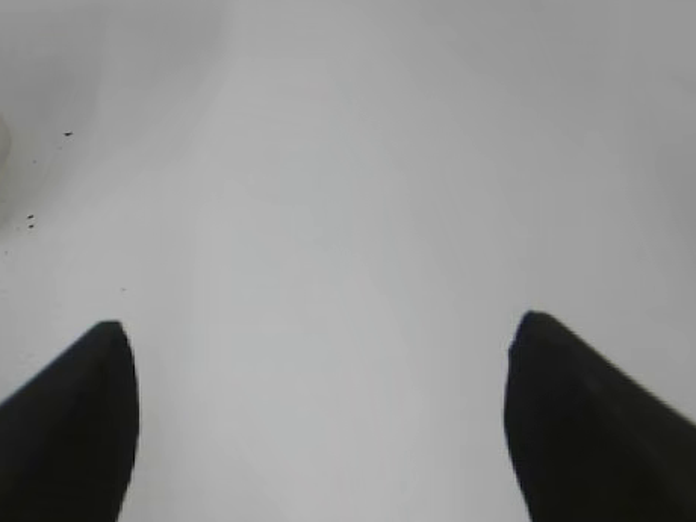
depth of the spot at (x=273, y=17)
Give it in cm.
I'd estimate 51.5 cm.
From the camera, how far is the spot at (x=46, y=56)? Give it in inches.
Approximately 19.6 in.
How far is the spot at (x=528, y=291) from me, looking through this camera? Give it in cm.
39.1 cm, roughly.
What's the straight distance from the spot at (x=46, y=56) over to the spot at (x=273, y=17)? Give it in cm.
Approximately 15.7 cm.
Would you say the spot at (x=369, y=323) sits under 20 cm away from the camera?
no
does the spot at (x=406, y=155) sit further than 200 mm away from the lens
yes
